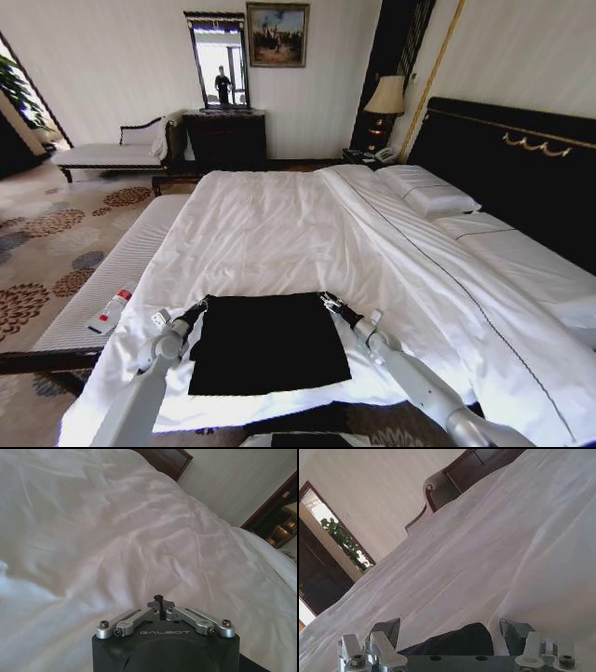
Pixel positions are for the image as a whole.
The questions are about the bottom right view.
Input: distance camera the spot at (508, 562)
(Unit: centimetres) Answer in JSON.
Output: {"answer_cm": 33.1}
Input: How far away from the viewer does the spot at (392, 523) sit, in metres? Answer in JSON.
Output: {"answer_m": 4.333}
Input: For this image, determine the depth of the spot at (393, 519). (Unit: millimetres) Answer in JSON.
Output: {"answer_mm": 4290}
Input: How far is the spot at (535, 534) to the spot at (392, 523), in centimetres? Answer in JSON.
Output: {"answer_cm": 410.8}
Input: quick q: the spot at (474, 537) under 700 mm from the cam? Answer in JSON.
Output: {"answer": true}
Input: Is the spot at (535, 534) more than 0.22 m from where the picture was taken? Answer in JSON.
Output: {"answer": true}
